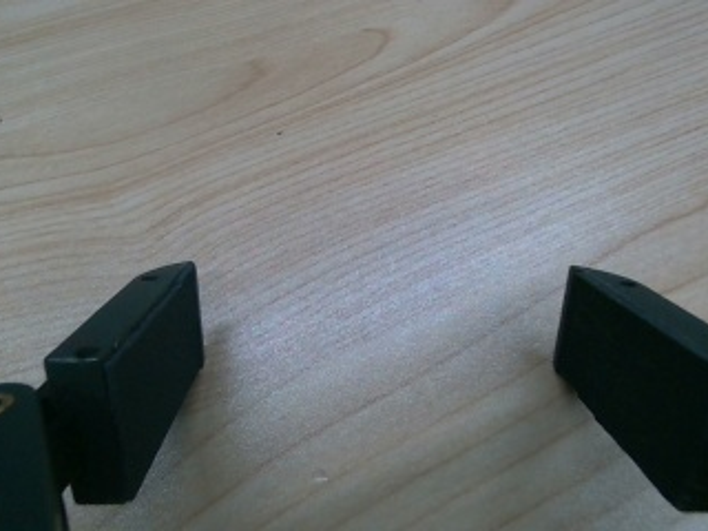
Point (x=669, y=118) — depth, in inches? Close to 5.7 in.
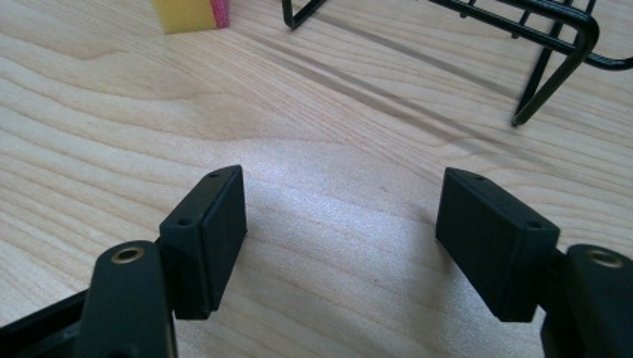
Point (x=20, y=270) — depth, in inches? Close to 3.9 in.
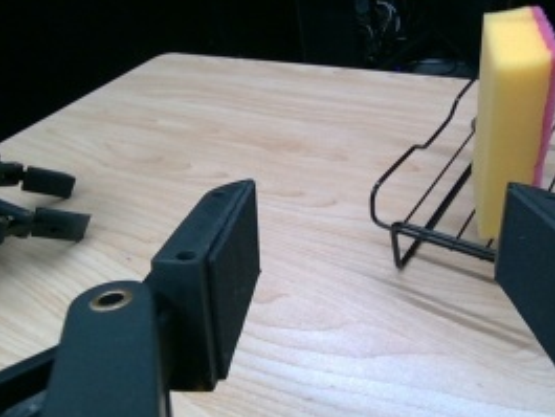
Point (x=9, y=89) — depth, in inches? Close to 46.2 in.
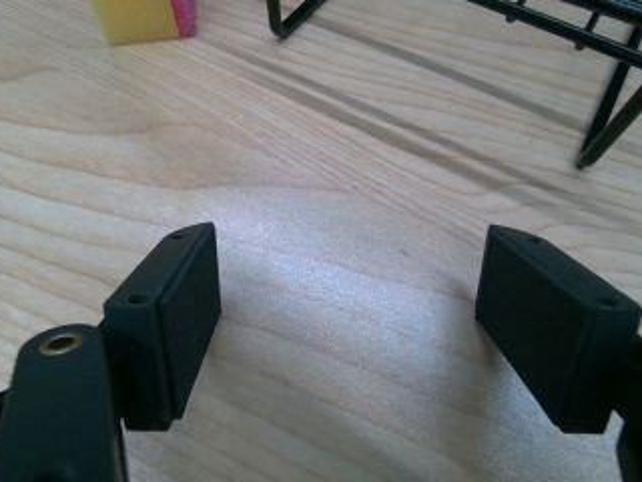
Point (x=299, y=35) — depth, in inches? Close to 6.1 in.
